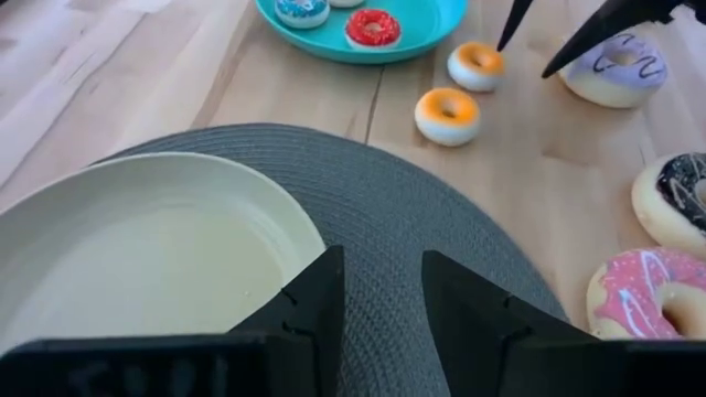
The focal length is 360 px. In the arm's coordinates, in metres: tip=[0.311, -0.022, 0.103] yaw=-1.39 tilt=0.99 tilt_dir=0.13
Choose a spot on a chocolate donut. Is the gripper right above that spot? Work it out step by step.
Chocolate donut: at (683, 199)
Going straight down, the gripper lands at: (358, 352)
Error right in the picture ~ 0.203 m
Error up in the picture ~ 0.087 m
Picture right, in the arm's axes = (cos(yaw), sin(yaw)) = (cos(-1.39), sin(-1.39)) = (0.180, -0.984)
Picture up, in the arm's axes = (-sin(yaw), cos(yaw)) = (0.984, 0.180)
Move = error right * picture right + error up * picture up = 0.203 * (0.180, -0.984) + 0.087 * (0.984, 0.180) = (0.122, -0.184) m
New position = tip + move = (0.311, -0.022) + (0.122, -0.184) = (0.433, -0.206) m
Distance to move = sqrt(0.122**2 + (-0.184)**2) = 0.221 m
Lined up (within 0.02 m)? 0.221 >= 0.02, so no
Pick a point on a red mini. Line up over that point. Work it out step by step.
Red mini: at (374, 28)
Going straight down, the gripper lands at: (358, 352)
Error right in the picture ~ 0.010 m
Error up in the picture ~ 0.268 m
Picture right, in the arm's axes = (cos(yaw), sin(yaw)) = (cos(-1.39), sin(-1.39)) = (0.180, -0.984)
Picture up, in the arm's axes = (-sin(yaw), cos(yaw)) = (0.984, 0.180)
Move = error right * picture right + error up * picture up = 0.010 * (0.180, -0.984) + 0.268 * (0.984, 0.180) = (0.266, 0.038) m
New position = tip + move = (0.311, -0.022) + (0.266, 0.038) = (0.577, 0.016) m
Distance to move = sqrt(0.266**2 + 0.038**2) = 0.269 m
Lined up before the move (within 0.02 m)? 0.269 >= 0.02, so no
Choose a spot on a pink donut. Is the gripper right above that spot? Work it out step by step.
Pink donut: at (650, 297)
Going straight down, the gripper lands at: (358, 352)
Error right in the picture ~ 0.156 m
Error up in the picture ~ 0.023 m
Picture right, in the arm's axes = (cos(yaw), sin(yaw)) = (cos(-1.39), sin(-1.39)) = (0.180, -0.984)
Picture up, in the arm's axes = (-sin(yaw), cos(yaw)) = (0.984, 0.180)
Move = error right * picture right + error up * picture up = 0.156 * (0.180, -0.984) + 0.023 * (0.984, 0.180) = (0.051, -0.149) m
New position = tip + move = (0.311, -0.022) + (0.051, -0.149) = (0.362, -0.171) m
Distance to move = sqrt(0.051**2 + (-0.149)**2) = 0.157 m
Lined up (within 0.02 m)? 0.157 >= 0.02, so no
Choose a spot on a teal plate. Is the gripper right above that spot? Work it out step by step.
Teal plate: at (441, 23)
Going straight down, the gripper lands at: (358, 352)
Error right in the picture ~ 0.079 m
Error up in the picture ~ 0.303 m
Picture right, in the arm's axes = (cos(yaw), sin(yaw)) = (cos(-1.39), sin(-1.39)) = (0.180, -0.984)
Picture up, in the arm's axes = (-sin(yaw), cos(yaw)) = (0.984, 0.180)
Move = error right * picture right + error up * picture up = 0.079 * (0.180, -0.984) + 0.303 * (0.984, 0.180) = (0.312, -0.023) m
New position = tip + move = (0.311, -0.022) + (0.312, -0.023) = (0.623, -0.045) m
Distance to move = sqrt(0.312**2 + (-0.023)**2) = 0.313 m
Lined up (within 0.02 m)? 0.313 >= 0.02, so no
